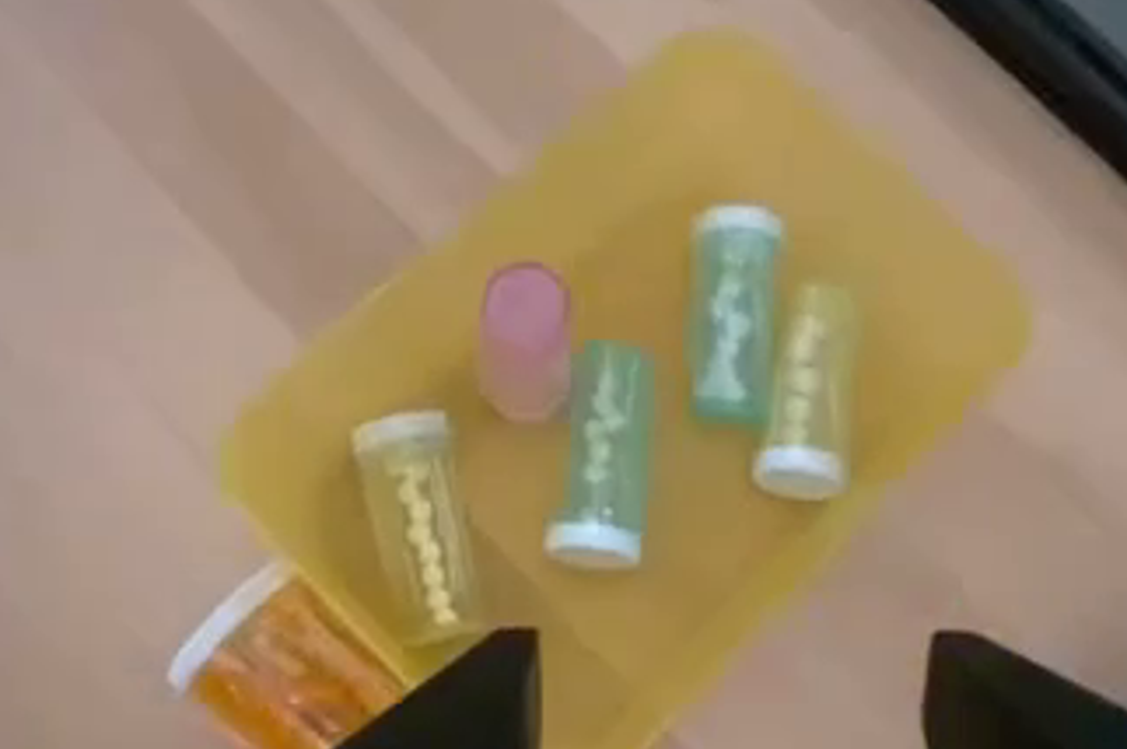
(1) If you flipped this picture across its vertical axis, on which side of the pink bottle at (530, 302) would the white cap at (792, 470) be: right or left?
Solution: Left.
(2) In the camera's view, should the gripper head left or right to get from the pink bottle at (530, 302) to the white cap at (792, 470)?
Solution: Right.
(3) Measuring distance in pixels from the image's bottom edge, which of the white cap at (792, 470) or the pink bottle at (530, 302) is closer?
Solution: The white cap.
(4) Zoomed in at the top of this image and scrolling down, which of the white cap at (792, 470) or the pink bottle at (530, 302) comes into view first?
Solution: The pink bottle.
